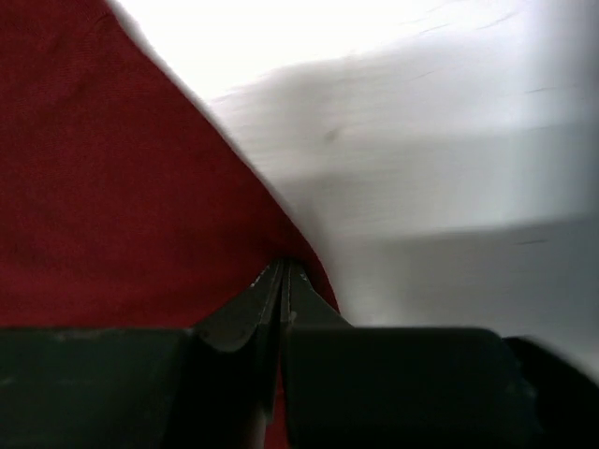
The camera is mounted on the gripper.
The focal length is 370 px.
By my estimate, pixel x=442, y=57 is 123 millimetres from the camera.
The z-distance from the camera to pixel x=544, y=174 is 140 millimetres.
From the viewpoint of this photo, pixel x=529, y=165 is 139 millimetres away.
